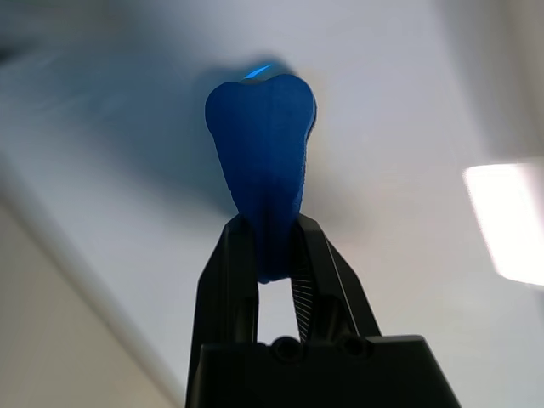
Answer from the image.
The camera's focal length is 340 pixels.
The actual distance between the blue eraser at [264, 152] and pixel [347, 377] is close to 7.5 cm.
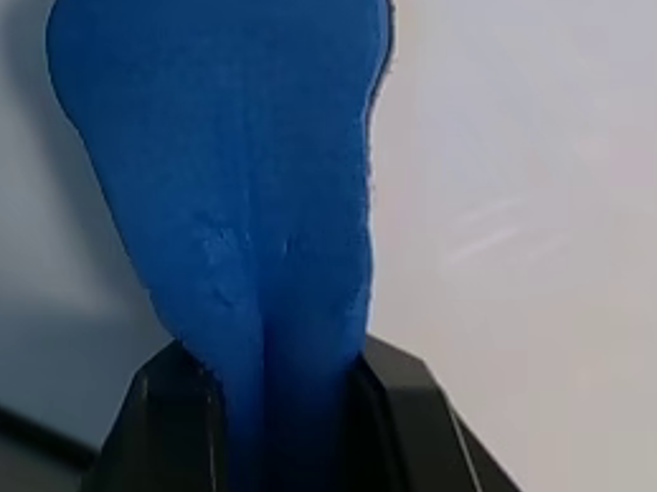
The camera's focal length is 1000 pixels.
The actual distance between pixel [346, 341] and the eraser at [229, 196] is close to 2.2 cm.
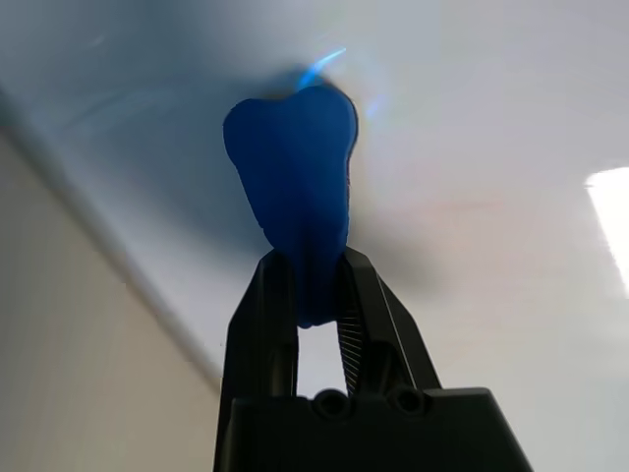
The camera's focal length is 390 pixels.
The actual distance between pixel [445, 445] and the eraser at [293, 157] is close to 8.0 cm.
